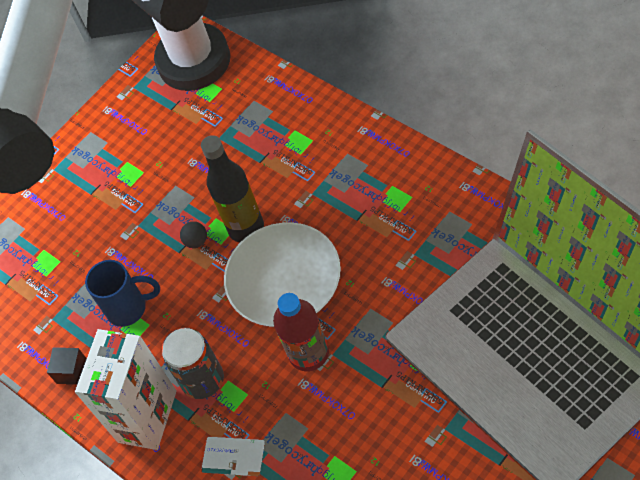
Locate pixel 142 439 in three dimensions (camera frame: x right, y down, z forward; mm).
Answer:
(-253, 284, 1713)

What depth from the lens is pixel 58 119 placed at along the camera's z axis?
311.8 centimetres

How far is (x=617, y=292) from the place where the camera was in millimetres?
1660

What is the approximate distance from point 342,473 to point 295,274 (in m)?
0.33

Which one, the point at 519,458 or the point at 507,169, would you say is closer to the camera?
the point at 519,458

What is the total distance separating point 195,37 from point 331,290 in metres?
0.52

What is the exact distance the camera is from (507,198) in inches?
69.09

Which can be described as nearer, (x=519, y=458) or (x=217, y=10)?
(x=519, y=458)

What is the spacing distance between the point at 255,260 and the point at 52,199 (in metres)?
0.39

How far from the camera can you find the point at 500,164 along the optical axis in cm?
282.6

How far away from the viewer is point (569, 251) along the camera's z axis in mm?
1700

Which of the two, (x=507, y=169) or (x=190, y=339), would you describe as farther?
(x=507, y=169)

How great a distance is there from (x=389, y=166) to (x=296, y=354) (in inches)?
14.91

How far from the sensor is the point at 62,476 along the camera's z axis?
2.60 m

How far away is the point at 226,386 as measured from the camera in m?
1.78

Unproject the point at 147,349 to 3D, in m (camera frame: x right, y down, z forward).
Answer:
(-0.238, 0.151, 1.657)

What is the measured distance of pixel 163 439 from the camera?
1.75 metres

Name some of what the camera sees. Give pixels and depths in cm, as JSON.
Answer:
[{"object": "bottle", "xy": [230, 191], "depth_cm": 177.6}, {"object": "laptop", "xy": [541, 321], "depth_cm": 173.2}]
